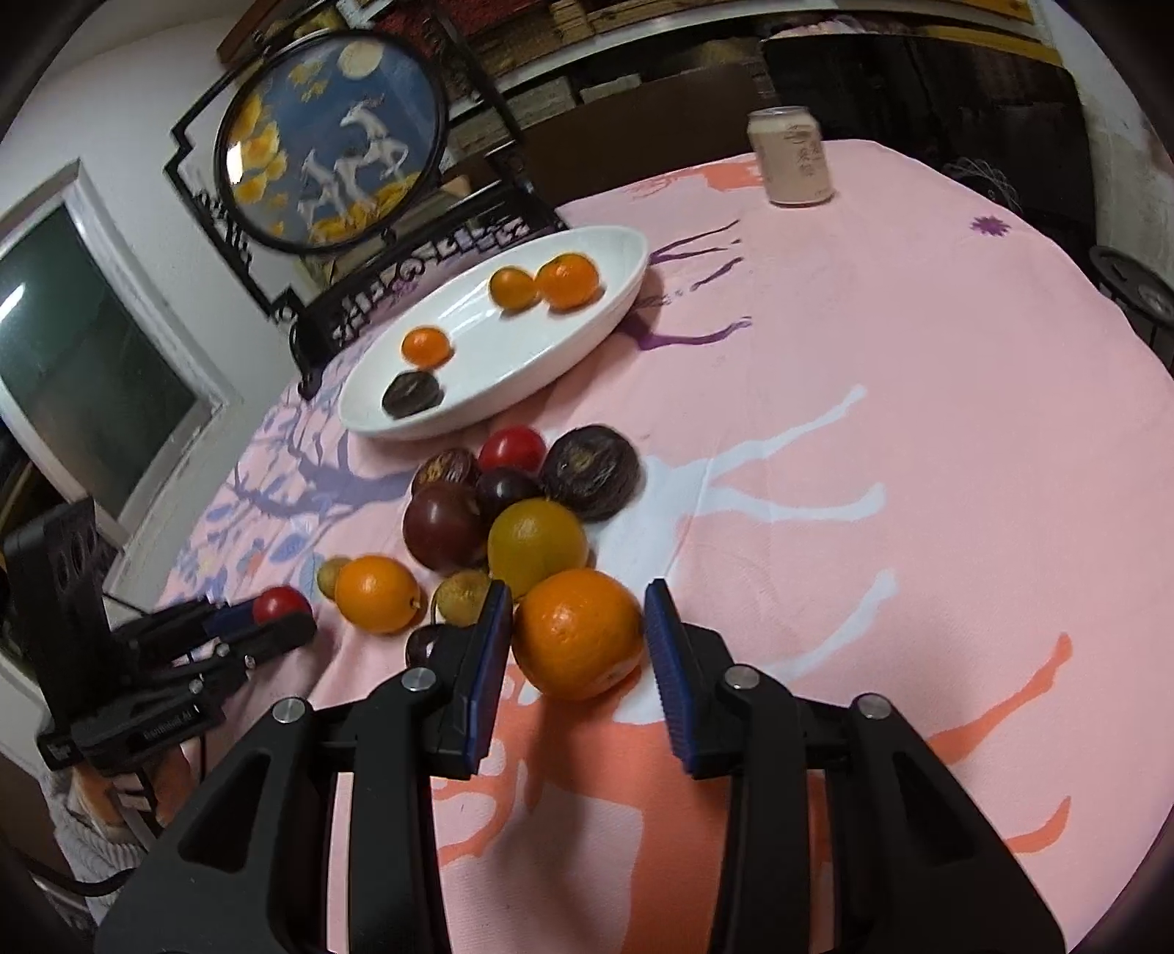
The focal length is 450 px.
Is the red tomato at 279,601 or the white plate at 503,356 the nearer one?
The red tomato is closer to the camera.

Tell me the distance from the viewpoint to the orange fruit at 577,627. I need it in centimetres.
That's 11.7 centimetres.

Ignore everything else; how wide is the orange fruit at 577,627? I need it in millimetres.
Around 38 millimetres, I'd say.

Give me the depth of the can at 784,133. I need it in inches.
I'd say 10.3 inches.

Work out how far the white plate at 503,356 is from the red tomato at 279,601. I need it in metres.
About 0.213 metres apart.

